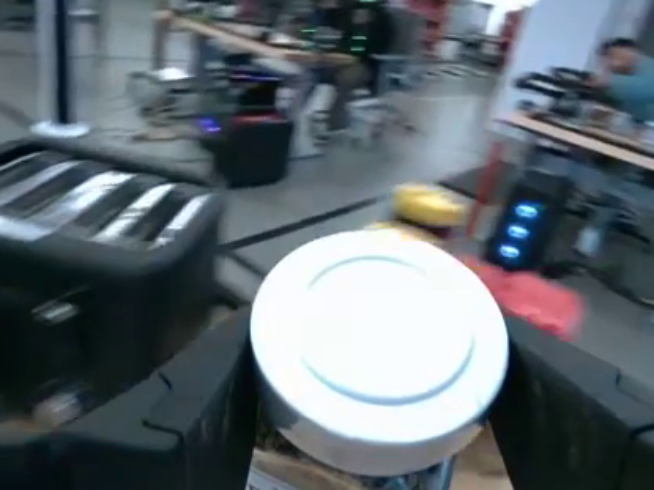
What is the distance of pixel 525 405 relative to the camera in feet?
0.273

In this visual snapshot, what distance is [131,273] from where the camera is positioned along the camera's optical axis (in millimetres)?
366

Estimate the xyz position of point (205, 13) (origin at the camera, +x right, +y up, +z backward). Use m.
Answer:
(-0.822, 1.571, -3.445)

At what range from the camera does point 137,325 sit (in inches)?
15.04

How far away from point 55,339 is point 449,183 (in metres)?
3.669

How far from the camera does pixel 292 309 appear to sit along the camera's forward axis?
9.0cm

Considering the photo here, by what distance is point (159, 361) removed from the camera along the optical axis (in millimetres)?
410

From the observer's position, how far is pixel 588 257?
3.029m

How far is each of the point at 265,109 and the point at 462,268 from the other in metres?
3.149

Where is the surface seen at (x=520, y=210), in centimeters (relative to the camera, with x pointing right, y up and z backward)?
(97.5, 17.5, -257.1)

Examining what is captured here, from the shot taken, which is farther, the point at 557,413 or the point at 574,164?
the point at 574,164

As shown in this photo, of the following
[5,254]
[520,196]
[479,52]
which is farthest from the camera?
[479,52]

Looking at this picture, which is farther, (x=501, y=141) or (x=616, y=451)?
(x=501, y=141)

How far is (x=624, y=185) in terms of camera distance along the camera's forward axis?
8.784 feet

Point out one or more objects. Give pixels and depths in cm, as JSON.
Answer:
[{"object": "white-lidded jar", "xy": [375, 342], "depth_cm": 8.6}]

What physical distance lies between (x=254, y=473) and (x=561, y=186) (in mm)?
2728

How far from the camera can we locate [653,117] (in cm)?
261.4

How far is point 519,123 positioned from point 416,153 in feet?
5.388
